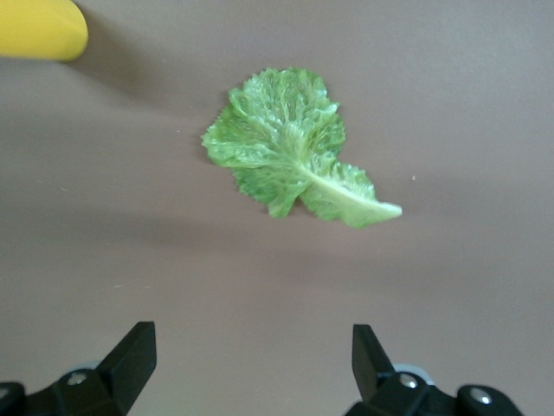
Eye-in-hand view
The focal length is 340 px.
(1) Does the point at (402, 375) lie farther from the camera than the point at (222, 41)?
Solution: no
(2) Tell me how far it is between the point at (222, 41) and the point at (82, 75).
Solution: 12.0 centimetres
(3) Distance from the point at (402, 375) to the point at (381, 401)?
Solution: 1.6 centimetres
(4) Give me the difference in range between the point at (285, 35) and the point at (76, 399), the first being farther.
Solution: 17.1 centimetres
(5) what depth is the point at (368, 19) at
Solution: 26.4 centimetres
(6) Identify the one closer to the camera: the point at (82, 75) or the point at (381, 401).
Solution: the point at (381, 401)
